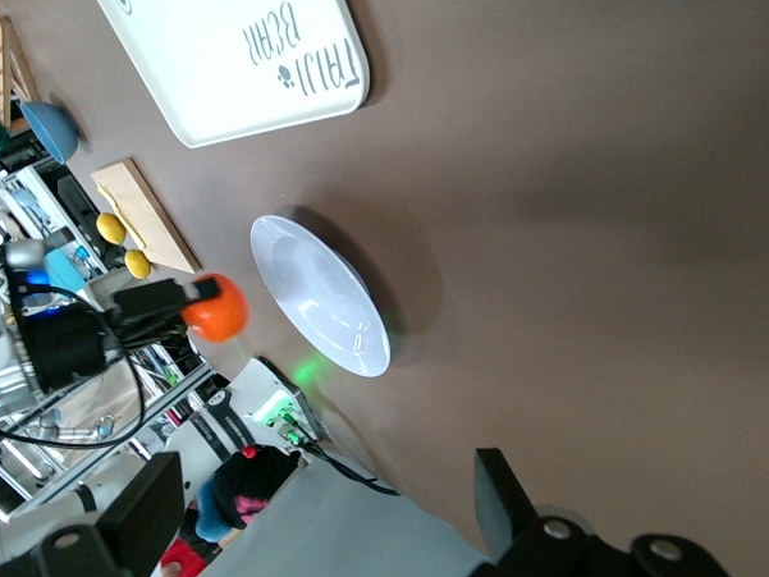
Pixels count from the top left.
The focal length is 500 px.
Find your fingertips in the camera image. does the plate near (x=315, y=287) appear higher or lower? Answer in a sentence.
In the camera image, the plate near (x=315, y=287) appears higher than the fingertips.
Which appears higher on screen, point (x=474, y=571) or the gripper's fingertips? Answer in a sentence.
The gripper's fingertips are higher in the photo.
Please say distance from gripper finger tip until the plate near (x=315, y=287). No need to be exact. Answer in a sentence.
That's about 44 cm.
